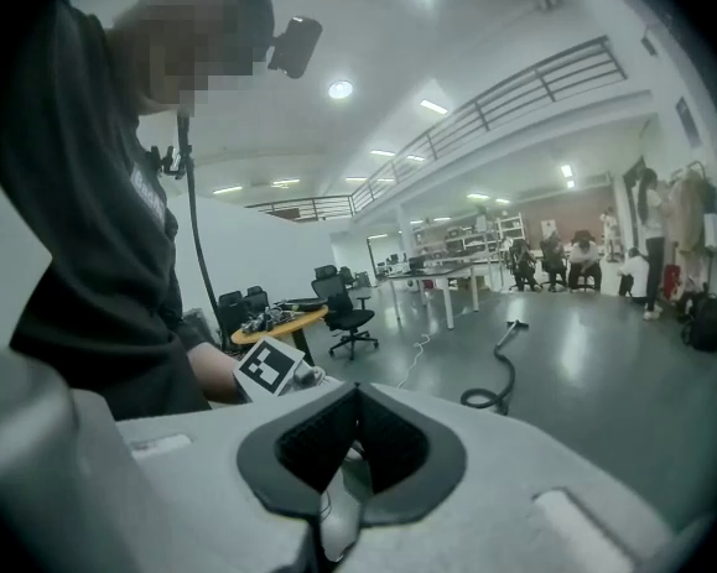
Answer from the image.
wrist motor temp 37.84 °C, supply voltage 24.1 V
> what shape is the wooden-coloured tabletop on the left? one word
Round
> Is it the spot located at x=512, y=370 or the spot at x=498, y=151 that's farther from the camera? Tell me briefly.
The spot at x=498, y=151 is the more distant one.
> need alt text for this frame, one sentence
Fisheye view past a gripper's black fingers of a person in a dark top in a large workshop, with tables, office chairs and people in the background.
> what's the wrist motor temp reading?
The wrist motor temperature reads 37.84 °C.
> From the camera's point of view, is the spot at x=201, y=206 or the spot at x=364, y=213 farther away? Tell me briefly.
The spot at x=364, y=213 sits farther back.
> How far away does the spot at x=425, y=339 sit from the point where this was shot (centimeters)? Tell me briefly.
Somewhere near 213 centimeters.
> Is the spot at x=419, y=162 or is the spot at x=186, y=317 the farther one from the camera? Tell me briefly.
Probably the spot at x=419, y=162.
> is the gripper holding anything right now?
No, there's nothing visibly held between its black fingers.
